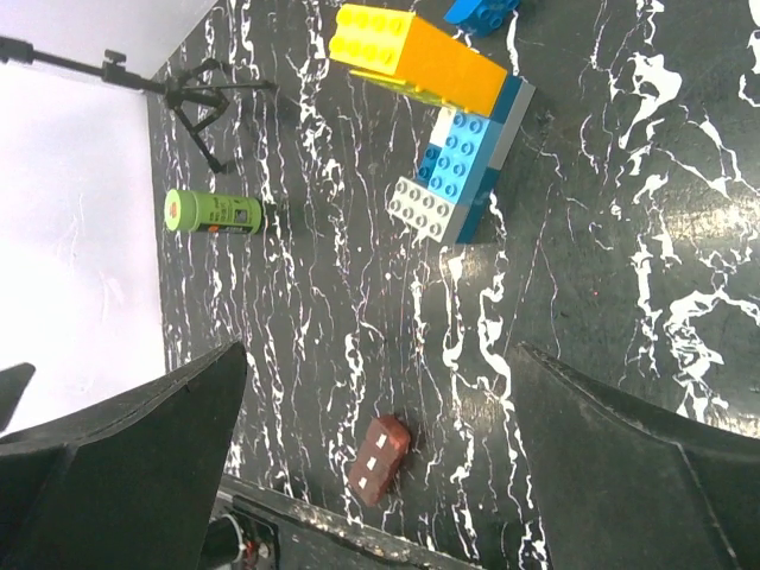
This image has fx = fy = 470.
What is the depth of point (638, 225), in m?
0.295
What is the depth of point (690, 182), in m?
0.273
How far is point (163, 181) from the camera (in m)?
0.851
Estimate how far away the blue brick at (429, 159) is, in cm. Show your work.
True size ≈ 3.2 cm
Endpoints: (420, 183), (435, 146)
Size in the image = √((435 − 420)² + (183 − 146)²) = 40 px
Depth = focal length × true size ÷ size in the image = 470 × 3.2 ÷ 40 = 37.6 cm
